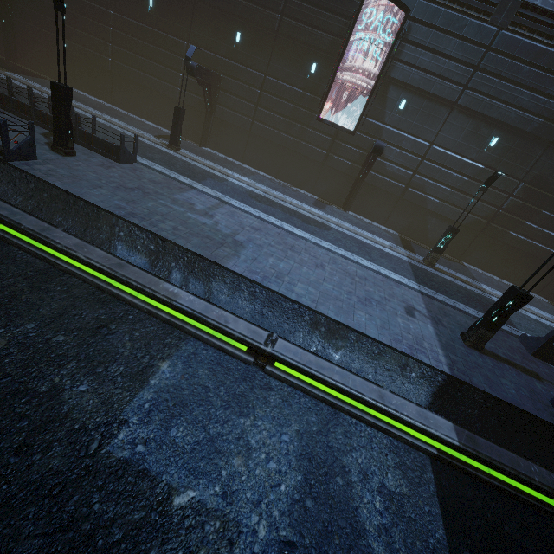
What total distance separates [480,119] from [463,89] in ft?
6.71

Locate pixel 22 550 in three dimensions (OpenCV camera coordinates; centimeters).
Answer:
(-326, 349, 354)

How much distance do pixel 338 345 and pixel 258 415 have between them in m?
3.27

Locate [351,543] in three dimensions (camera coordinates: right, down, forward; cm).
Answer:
(129, 463, 482)

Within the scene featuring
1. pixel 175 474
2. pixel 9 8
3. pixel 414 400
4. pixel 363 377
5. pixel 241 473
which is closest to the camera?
pixel 175 474

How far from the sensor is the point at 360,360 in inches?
323

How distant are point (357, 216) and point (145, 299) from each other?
16898 mm

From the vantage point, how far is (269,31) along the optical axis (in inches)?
702

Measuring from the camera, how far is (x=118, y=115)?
66.8 feet

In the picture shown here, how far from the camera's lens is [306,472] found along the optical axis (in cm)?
553

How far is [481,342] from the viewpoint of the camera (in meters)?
9.69

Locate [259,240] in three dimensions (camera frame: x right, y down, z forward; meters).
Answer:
(-0.71, -1.47, 11.10)

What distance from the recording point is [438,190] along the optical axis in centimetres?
1883

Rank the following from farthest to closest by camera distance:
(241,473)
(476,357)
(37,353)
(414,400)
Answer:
(476,357) → (414,400) → (37,353) → (241,473)

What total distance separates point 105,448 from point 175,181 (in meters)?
11.5

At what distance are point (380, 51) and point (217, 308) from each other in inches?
738

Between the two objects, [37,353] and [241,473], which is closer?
[241,473]

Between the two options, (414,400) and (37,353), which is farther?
(414,400)

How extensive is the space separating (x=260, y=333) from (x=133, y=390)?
3.06 m

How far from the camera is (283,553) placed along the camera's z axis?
439 centimetres

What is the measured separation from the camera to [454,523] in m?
5.72

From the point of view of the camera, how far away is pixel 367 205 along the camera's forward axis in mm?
20656

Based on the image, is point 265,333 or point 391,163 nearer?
point 265,333
